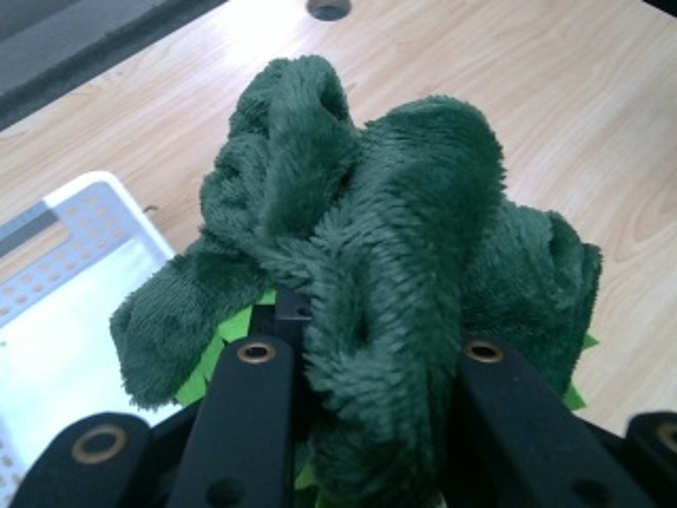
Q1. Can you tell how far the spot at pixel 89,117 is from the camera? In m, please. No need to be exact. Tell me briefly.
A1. The spot at pixel 89,117 lies at roughly 0.42m from the camera.

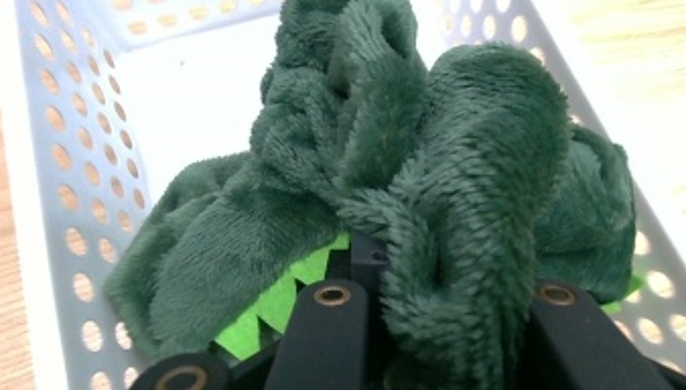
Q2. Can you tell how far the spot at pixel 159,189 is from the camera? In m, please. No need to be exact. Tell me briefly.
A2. The spot at pixel 159,189 lies at roughly 0.20m from the camera.

